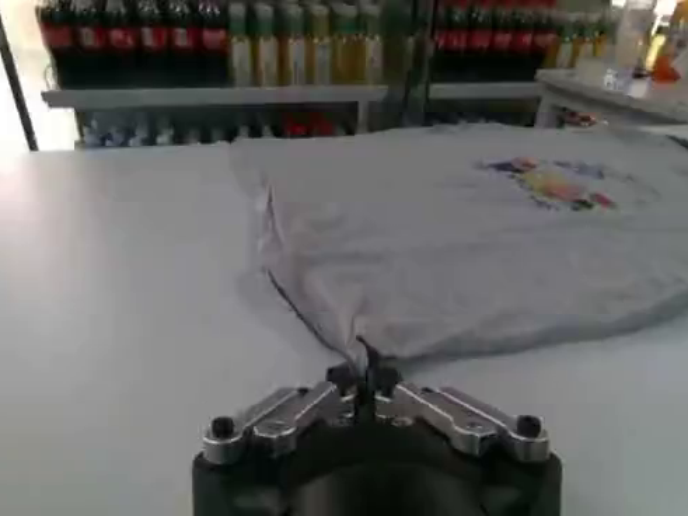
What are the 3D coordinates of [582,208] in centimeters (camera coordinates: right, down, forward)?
(21.8, -4.6, 42.8)

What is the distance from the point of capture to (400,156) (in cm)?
53.3

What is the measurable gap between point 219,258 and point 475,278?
0.580ft

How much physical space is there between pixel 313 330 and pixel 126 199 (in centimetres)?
24.4

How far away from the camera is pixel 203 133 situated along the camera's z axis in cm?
136.5

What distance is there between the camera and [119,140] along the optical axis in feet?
4.133

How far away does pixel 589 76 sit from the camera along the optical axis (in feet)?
3.823

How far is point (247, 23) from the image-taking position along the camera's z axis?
3.912 feet

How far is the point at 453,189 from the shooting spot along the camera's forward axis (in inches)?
17.80

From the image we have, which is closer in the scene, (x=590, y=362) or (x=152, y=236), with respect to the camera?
(x=590, y=362)

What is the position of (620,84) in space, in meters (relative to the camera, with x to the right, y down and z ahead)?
(0.637, -0.400, 1.080)

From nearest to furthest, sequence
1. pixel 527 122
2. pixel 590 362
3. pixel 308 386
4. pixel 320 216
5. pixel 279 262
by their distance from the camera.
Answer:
1. pixel 308 386
2. pixel 590 362
3. pixel 279 262
4. pixel 320 216
5. pixel 527 122

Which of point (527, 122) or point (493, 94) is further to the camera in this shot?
point (527, 122)

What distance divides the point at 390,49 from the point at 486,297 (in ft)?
3.792

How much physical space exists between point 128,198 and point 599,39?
1.561 meters

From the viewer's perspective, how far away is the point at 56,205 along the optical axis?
15.26 inches

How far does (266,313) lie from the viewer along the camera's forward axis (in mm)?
270

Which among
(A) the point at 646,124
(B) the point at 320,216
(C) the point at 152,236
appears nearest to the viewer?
(C) the point at 152,236

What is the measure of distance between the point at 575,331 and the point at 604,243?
5.45 inches

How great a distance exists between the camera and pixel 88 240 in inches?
13.26

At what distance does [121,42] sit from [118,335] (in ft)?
3.634

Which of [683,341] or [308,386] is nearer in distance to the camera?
[308,386]

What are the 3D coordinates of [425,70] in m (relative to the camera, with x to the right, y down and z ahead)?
(0.212, -0.489, 1.219)
